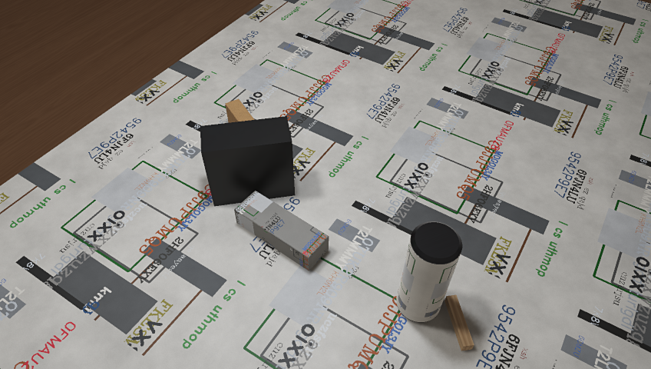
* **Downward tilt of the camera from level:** 48 deg
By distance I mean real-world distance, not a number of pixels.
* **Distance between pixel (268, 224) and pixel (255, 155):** 0.090 m
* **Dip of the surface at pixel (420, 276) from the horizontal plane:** 90 deg
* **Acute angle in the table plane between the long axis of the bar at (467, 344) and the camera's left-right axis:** 82 deg
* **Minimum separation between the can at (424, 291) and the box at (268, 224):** 0.107 m
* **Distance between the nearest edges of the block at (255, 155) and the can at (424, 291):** 0.205 m
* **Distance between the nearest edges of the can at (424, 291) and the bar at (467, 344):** 0.007 m
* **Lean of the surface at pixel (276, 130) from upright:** 90 deg
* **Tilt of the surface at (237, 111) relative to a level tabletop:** 1 deg
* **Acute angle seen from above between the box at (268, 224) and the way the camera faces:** 54 deg
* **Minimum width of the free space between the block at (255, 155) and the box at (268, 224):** 0.007 m
